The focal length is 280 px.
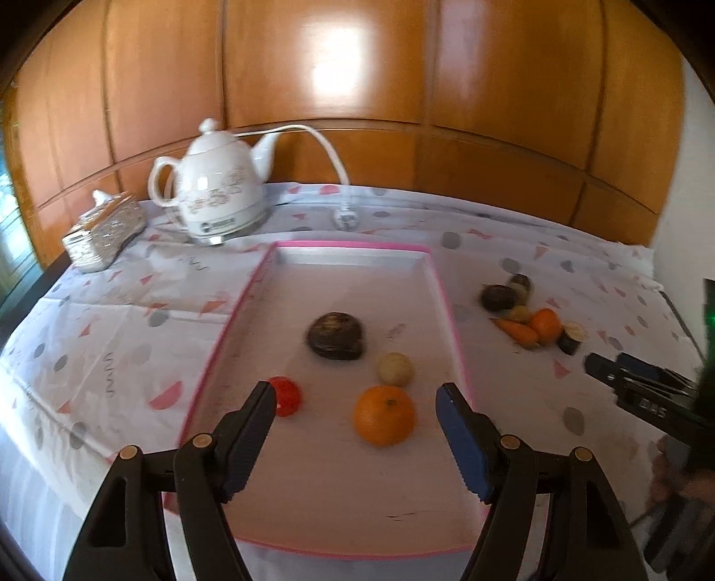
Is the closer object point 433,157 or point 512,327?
point 512,327

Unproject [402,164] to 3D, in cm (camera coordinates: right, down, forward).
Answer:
(8.7, -27.0, 45.1)

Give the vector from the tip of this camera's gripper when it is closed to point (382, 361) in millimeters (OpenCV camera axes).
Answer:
(20, 3, 71)

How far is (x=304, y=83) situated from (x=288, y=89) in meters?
0.032

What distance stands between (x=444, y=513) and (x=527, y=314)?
214 millimetres

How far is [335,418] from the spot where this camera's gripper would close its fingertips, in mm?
67

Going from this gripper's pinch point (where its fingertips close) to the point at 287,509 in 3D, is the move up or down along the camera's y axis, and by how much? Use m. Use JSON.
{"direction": "down", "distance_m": 0.087}

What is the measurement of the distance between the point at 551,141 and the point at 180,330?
67.9 cm

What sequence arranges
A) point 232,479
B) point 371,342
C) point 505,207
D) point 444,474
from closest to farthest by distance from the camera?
point 232,479, point 444,474, point 371,342, point 505,207

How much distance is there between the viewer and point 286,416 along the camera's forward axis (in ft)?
0.594

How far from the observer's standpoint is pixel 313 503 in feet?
0.449

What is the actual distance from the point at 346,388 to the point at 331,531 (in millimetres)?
106

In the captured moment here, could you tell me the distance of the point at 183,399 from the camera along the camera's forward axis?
18.6cm

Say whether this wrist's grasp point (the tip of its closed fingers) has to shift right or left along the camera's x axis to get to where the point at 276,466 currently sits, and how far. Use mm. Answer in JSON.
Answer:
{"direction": "left", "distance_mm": 51}

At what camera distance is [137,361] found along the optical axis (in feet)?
0.685

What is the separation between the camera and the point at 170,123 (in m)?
0.382

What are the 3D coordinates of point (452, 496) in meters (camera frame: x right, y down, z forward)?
(0.062, 0.118, 0.138)

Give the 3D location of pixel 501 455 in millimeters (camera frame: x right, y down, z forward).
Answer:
(43, 43, 65)

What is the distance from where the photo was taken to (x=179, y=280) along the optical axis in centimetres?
30.2

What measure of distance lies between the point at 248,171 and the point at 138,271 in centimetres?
23.2

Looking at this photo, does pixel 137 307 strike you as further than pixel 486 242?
No

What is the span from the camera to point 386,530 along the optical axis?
0.407 feet

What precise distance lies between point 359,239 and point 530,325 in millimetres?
227

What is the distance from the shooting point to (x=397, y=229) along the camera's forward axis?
39.8cm

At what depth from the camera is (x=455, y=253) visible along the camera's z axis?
0.363 meters

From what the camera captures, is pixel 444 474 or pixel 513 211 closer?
pixel 444 474

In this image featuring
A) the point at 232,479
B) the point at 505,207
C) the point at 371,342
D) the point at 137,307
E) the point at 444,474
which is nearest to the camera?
the point at 232,479
